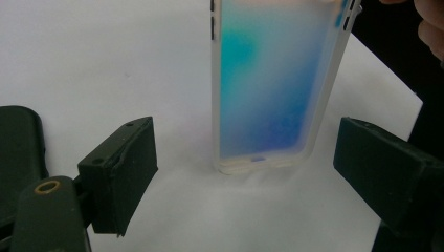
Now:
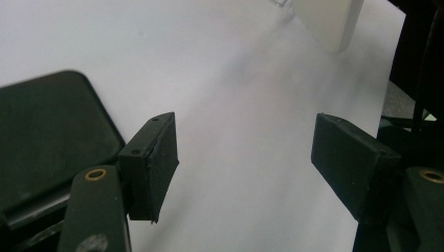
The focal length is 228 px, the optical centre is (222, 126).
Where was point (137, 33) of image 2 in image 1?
[122, 73]
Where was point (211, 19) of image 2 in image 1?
[210, 72]
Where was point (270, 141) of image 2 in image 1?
[240, 231]
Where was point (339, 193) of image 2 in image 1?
on the gripper
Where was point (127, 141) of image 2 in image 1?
hidden
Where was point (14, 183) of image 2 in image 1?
out of view
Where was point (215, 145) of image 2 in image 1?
[169, 227]
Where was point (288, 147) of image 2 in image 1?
[260, 243]
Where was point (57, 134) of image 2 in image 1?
out of view
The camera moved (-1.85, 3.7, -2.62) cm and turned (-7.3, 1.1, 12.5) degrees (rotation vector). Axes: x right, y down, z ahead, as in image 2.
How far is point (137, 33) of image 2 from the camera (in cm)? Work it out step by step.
Same point in image 1: (122, 73)
Lens distortion: small
Corrected for the turn = (122, 73) rotated by (7.3, -1.1, -12.5) degrees = (101, 66)
Shift in x = 101 − 137 = -36 px
Pixels from centre = 101 − 222 = -121 px
Depth = (focal length × move right − pixels from centre × move ahead) / shift = (228 × (-1.85) − (-121) × (-2.62)) / (-36) = (-421.8 − 317.02) / (-36) = -738.82 / (-36) = 20.5 cm
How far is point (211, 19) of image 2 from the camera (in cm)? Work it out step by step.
Same point in image 1: (210, 72)
Lens distortion: small
Corrected for the turn = (210, 72) rotated by (7.3, -1.1, -12.5) degrees = (190, 45)
Shift in y = 45 − 19 = 26 px
Pixels from centre = 45 − 126 = -81 px
Depth = (focal length × move down − pixels from centre × move ahead) / shift = (228 × 3.7 − (-81) × (-2.62)) / 26 = (843.6 − 212.22) / 26 = 631.38 / 26 = 24.3 cm
